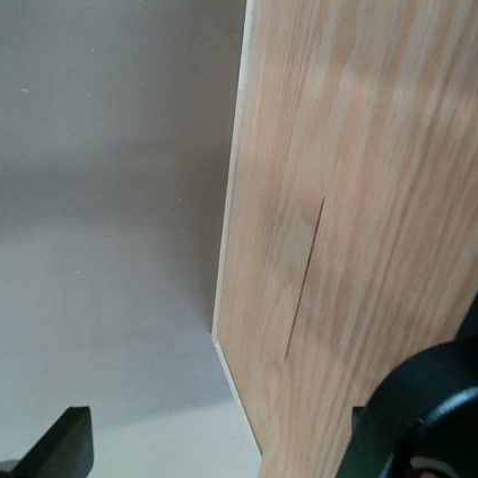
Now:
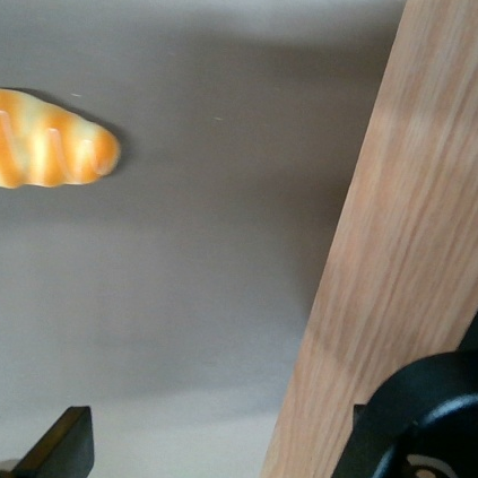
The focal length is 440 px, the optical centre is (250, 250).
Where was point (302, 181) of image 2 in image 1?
[154, 160]
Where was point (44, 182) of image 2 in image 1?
out of view
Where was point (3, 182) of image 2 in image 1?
out of view
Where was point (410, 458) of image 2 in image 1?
on the gripper
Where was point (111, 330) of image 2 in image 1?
out of view
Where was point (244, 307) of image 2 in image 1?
[119, 305]
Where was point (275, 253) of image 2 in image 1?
[140, 243]
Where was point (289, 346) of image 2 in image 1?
[183, 341]
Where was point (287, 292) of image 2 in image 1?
[166, 284]
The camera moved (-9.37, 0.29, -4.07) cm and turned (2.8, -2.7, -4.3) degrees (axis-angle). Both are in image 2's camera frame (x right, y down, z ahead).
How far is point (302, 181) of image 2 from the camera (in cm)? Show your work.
In image 1: (154, 160)
Lens distortion: small
Corrected for the turn = (154, 160) rotated by (-2.8, 2.7, 4.3) degrees = (182, 177)
Shift in x = 182 - 302 = -120 px
Pixels from centre = 182 - 250 = -68 px
Depth = (focal length × move right - pixels from centre × move ahead) / shift = (440 × (-9.37) - (-68) × (-4.07)) / (-120) = (-4122.8 - 276.76) / (-120) = -4399.56 / (-120) = 36.7 cm
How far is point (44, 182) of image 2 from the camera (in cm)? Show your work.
In image 1: out of view, so can't triangulate
Depth by eye ≈ 28.7 cm
